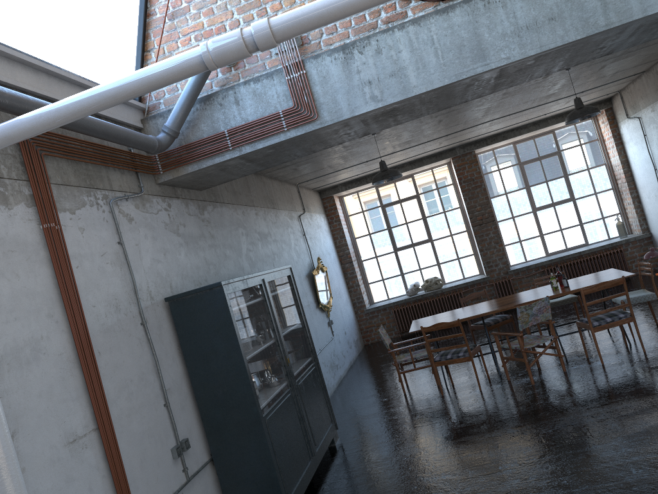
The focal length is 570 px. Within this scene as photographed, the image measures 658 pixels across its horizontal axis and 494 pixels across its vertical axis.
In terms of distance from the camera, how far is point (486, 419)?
6398mm

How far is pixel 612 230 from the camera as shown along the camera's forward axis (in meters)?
13.4

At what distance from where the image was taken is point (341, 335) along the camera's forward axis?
1172 centimetres

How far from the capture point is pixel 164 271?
17.6 ft

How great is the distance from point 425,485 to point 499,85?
3.95 m

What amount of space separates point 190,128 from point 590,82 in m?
7.42

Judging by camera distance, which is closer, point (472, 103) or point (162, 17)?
point (162, 17)

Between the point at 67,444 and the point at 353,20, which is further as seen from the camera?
the point at 353,20

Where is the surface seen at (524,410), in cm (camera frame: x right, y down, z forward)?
(217, 181, 634)

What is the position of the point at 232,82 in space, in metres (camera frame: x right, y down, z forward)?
(-0.95, -1.63, 5.62)

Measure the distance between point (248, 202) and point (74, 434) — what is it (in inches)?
201

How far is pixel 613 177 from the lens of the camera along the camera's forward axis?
13.2 m

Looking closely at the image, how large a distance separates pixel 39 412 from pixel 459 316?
604 cm

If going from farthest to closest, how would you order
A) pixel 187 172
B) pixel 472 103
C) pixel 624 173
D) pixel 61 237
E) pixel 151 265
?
1. pixel 624 173
2. pixel 472 103
3. pixel 187 172
4. pixel 151 265
5. pixel 61 237

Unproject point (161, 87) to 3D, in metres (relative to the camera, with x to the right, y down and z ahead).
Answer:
(-0.67, -0.64, 2.28)

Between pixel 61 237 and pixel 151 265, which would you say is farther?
pixel 151 265

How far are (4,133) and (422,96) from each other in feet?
12.5

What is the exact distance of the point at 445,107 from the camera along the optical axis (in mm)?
6108

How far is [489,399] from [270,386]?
2.99 metres

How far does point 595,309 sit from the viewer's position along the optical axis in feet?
34.0

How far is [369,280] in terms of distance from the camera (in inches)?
572

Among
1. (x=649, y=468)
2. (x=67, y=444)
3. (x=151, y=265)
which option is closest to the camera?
(x=67, y=444)

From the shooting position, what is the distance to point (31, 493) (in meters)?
3.18
